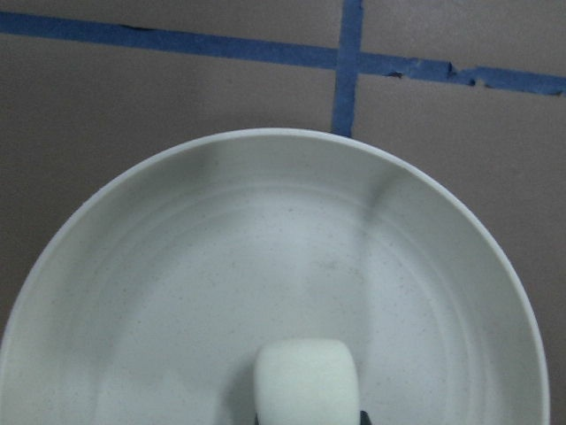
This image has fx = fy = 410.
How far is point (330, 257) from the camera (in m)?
0.18
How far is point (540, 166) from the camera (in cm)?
18.7
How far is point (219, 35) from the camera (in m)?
0.19
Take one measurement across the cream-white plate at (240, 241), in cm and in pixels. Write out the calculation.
True size ≈ 18.7 cm
Edge pixels: (28, 277), (516, 277)
Apparent size = 516 - 28 = 488 px
